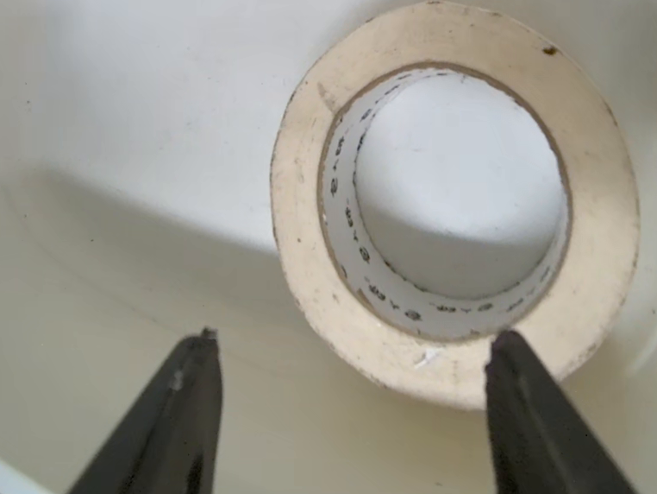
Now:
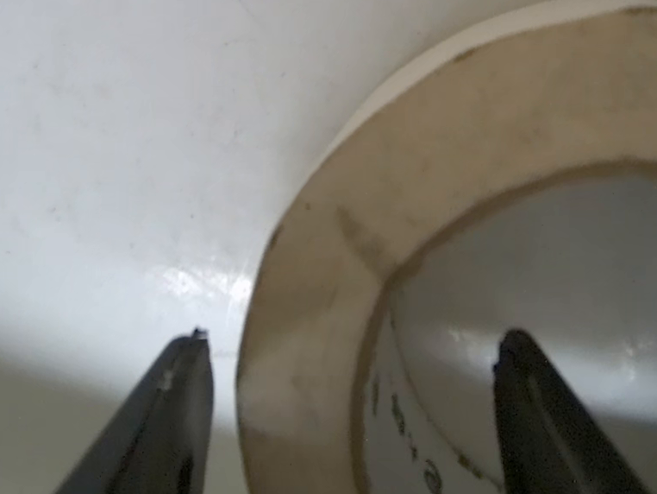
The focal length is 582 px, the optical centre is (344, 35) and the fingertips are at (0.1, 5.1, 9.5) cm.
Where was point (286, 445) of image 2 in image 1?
[289, 190]
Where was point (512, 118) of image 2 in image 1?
[385, 45]
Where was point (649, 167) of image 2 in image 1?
[437, 64]
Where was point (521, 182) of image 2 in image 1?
[389, 71]
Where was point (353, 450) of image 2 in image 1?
[318, 193]
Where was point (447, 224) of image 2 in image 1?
[360, 89]
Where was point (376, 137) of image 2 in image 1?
[334, 53]
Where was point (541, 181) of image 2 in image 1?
[396, 70]
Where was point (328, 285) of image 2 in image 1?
[312, 116]
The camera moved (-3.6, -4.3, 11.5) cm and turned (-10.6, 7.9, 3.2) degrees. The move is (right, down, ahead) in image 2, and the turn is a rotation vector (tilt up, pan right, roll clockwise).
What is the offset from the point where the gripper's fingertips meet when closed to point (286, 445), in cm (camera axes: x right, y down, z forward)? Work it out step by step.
Match in image 1: (289, 190)
Lens distortion: small
With the camera's turn undone = (289, 190) rotated by (10.6, -7.9, -3.2) degrees = (215, 86)
Shift in y = 86 − 445 = -359 px
Pixels from centre = 86 − 35 = 51 px
Depth = (focal length × move down − pixels from centre × move ahead) ÷ shift = (582 × (-4.3) − 51 × 11.5) ÷ (-359) = (-2502.6 − 586.5) ÷ (-359) = -3089.1 ÷ (-359) = 8.6 cm
Right of the camera ≈ -0.9 cm
Down from the camera ≈ 5.7 cm
From the fingertips = (right, down, depth) − fingertips = (-0.9, 5.7, 8.6) − (0.1, 5.1, 9.5) = (-1.0, 0.6, -0.9) cm
Between the fingers? yes
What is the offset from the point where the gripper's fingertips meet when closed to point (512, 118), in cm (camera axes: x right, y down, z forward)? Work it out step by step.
Match in image 1: (385, 45)
Lens distortion: small
With the camera's turn undone = (385, 45) rotated by (10.6, -7.9, -3.2) degrees = (302, -64)
Shift in x = 302 − 512 = -210 px
Pixels from centre = 302 − 344 = -42 px
Depth = (focal length × move right − pixels from centre × move ahead) ÷ shift = (582 × (-3.6) − (-42) × 11.5) ÷ (-210) = (-2095.2 − (-483)) ÷ (-210) = -1612.2 ÷ (-210) = 7.7 cm
Right of the camera = (x − centre x) × depth ÷ focal length = (512 − 344) × 7.7 ÷ 582 = 2.2 cm
Down from the camera = (y − centre y) × depth ÷ focal length = (118 − 35) × 7.7 ÷ 582 = 1.1 cm
From the fingertips = (right, down, depth) − fingertips = (2.2, 1.1, 7.7) − (0.1, 5.1, 9.5) = (2.1, -4.0, -1.8) cm
Between the fingers? no
